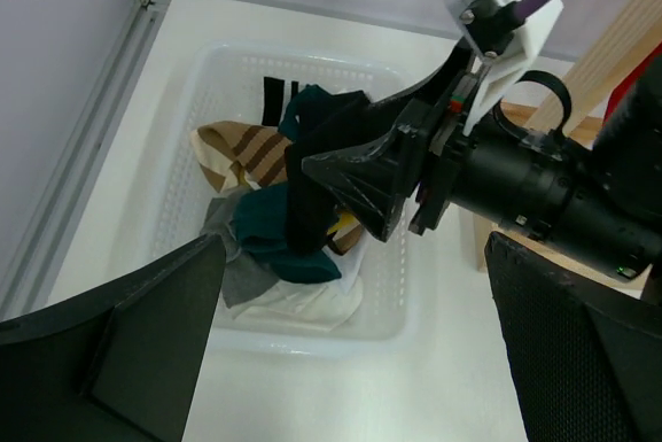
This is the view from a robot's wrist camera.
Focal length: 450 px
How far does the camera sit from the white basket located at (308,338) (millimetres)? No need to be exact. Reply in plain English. Depth: 390 mm.
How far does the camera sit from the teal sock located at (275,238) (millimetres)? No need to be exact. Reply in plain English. Depth: 456 mm.
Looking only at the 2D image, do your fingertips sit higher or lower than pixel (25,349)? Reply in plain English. In the 2D image, the fingertips appear higher than pixel (25,349).
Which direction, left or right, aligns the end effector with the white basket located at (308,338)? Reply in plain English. Left!
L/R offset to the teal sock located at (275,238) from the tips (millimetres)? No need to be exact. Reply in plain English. Looks like 76 mm to the left.
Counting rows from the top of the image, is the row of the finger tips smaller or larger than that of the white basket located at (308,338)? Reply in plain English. The row number is smaller for the finger tips.
